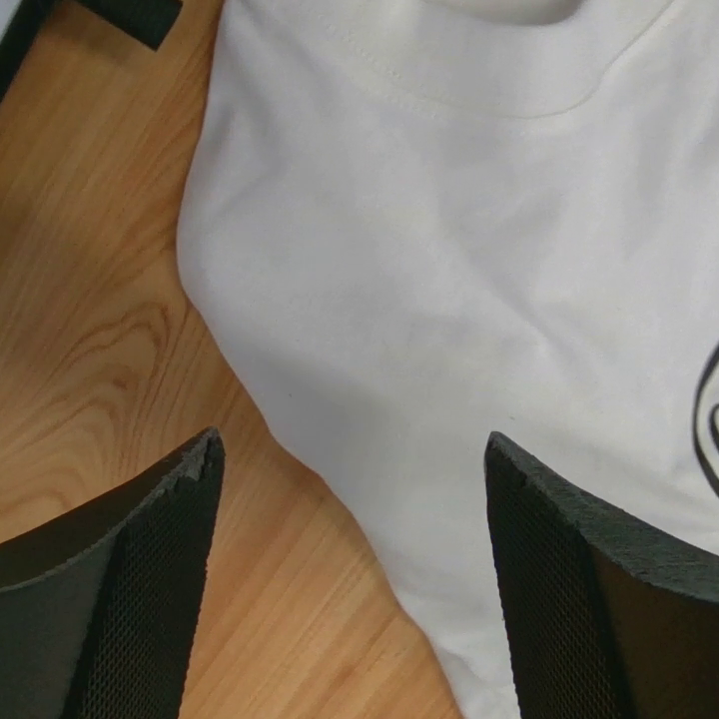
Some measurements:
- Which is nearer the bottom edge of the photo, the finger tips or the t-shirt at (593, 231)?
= The finger tips.
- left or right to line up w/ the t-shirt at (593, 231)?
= right
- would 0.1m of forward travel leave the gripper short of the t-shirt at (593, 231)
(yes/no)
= No.
